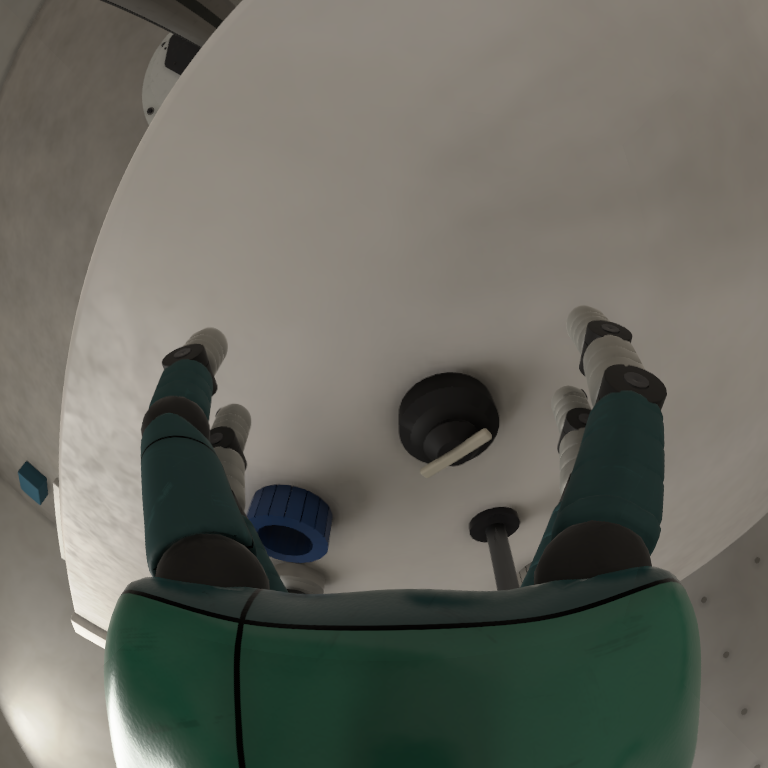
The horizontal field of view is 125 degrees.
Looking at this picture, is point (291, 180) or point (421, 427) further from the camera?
point (421, 427)

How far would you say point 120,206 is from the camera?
0.17 metres

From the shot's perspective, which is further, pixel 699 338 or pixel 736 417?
pixel 736 417

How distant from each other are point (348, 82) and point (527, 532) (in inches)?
16.34

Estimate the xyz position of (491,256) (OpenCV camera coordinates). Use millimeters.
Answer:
(63, -75, 191)

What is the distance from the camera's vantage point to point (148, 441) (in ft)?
0.21

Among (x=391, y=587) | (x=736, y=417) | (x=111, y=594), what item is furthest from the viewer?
(x=111, y=594)

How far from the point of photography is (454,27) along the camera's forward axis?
0.12 meters

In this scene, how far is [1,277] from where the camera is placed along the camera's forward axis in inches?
34.67

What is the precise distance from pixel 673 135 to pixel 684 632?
0.886 ft

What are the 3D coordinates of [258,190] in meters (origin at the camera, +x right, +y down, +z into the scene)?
(-0.071, -0.110, 0.171)

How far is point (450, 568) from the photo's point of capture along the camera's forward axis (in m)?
0.38

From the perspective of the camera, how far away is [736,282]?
18.0 cm

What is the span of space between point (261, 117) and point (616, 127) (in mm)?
207

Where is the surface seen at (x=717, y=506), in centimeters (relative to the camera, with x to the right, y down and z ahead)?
(51.9, 19.0, 34.9)

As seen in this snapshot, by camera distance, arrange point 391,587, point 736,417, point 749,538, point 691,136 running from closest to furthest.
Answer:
point 691,136 → point 736,417 → point 391,587 → point 749,538

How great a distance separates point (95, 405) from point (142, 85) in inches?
42.73

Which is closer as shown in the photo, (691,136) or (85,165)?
(691,136)

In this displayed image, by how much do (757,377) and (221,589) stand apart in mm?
466

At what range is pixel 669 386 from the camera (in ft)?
0.77

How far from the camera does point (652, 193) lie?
15.8 centimetres

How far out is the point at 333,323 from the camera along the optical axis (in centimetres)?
21.5

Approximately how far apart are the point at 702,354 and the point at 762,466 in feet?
1.19
